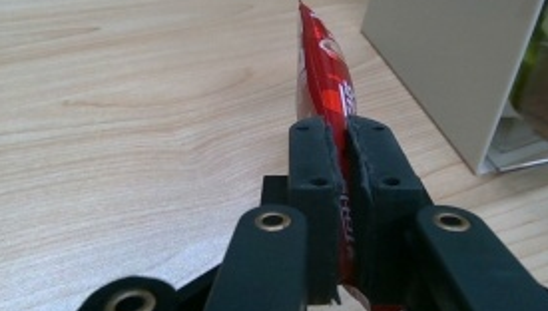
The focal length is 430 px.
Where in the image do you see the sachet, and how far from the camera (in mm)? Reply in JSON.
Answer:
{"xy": [323, 84], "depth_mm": 129}

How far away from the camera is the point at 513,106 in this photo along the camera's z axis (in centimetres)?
20.1

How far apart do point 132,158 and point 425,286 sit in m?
0.16

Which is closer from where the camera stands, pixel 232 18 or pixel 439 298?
pixel 439 298

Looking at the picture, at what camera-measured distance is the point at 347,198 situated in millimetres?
93

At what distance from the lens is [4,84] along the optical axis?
0.719 ft

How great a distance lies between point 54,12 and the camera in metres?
0.26

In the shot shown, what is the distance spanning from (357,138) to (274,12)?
21.0cm

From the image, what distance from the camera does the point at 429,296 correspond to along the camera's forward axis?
7.0 cm

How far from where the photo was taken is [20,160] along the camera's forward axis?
0.636 ft

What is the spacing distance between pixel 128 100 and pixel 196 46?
0.06m

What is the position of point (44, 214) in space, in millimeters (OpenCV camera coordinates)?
(-93, 24, 181)

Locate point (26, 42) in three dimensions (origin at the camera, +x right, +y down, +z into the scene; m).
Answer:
(-0.135, -0.062, 0.238)

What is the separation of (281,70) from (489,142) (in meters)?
0.12

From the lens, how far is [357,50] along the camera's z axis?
271 millimetres

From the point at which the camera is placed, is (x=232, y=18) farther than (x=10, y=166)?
Yes

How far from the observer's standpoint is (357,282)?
0.285 feet

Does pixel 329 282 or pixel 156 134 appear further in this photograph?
pixel 156 134
